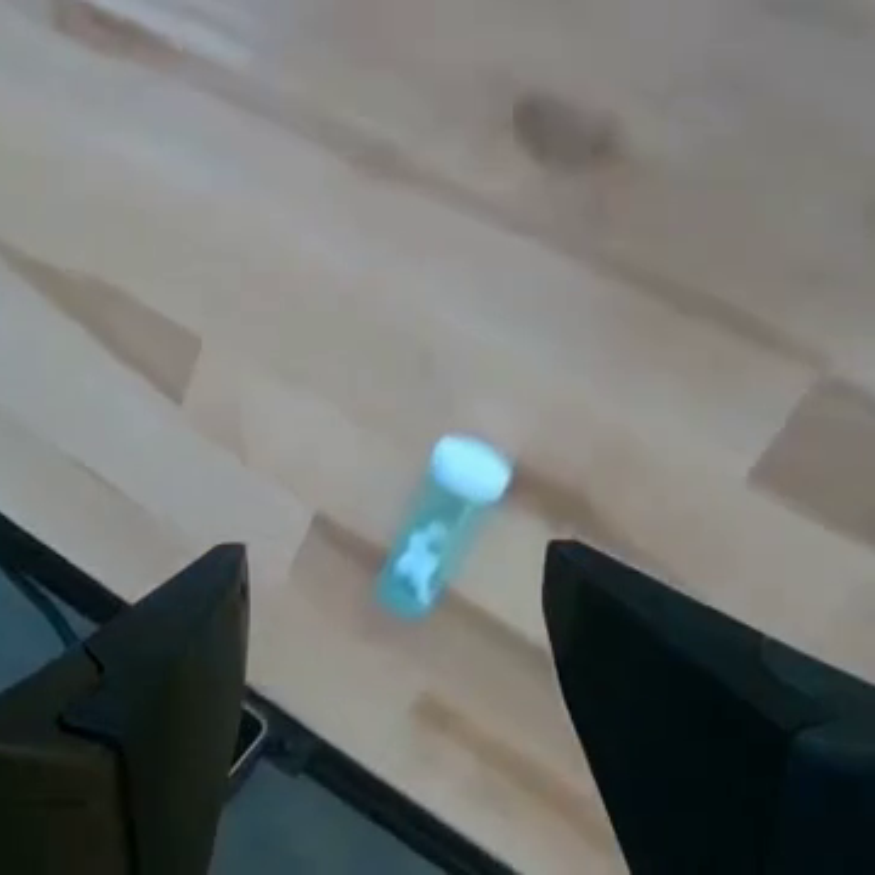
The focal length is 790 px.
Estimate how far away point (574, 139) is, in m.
0.24
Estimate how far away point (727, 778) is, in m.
0.07
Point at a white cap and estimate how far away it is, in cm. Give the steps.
Location: (472, 470)
Edge pixels: (433, 449), (507, 486)
Apparent size = sqrt((507 - 433)^2 + (486 - 449)^2) = 83 px
Actual size: about 2.8 cm
Depth = focal length * actual size / apparent size = 790 * 2.8 / 83 = 26.7 cm
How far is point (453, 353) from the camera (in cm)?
26.9
